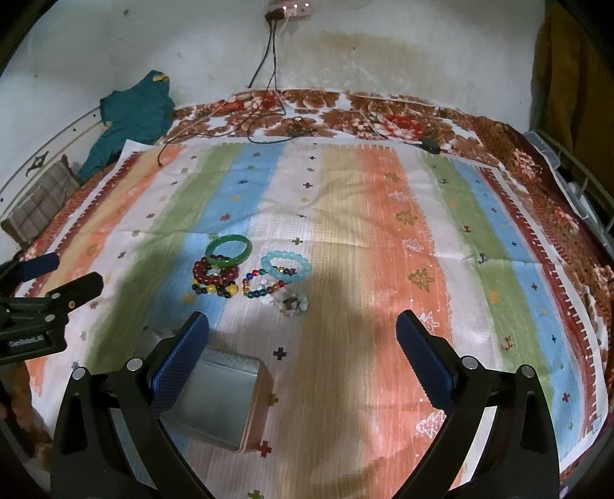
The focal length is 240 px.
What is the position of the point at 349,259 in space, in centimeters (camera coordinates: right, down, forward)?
(6.2, 1.3, 34.4)

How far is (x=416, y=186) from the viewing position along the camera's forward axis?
479mm

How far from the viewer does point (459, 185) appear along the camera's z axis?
493 millimetres

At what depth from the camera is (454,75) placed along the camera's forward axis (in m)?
0.621

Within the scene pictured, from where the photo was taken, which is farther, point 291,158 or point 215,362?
point 291,158

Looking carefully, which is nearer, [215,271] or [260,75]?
[215,271]

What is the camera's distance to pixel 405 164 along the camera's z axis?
1.786 ft

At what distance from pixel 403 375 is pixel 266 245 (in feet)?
0.878

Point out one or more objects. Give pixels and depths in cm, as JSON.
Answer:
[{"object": "tin", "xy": [219, 399], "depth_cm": 16.0}]

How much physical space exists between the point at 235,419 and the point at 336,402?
0.114 metres

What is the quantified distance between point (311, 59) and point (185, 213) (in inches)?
30.30

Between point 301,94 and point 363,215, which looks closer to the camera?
point 363,215

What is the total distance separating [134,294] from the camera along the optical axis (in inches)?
11.67

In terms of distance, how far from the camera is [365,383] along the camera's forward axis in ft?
0.747

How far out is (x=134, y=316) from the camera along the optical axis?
0.890ft

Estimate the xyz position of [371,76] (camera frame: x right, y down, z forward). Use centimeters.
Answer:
(25.4, -68.7, 72.1)

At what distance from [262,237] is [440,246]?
302mm

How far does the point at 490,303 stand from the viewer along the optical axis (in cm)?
28.1
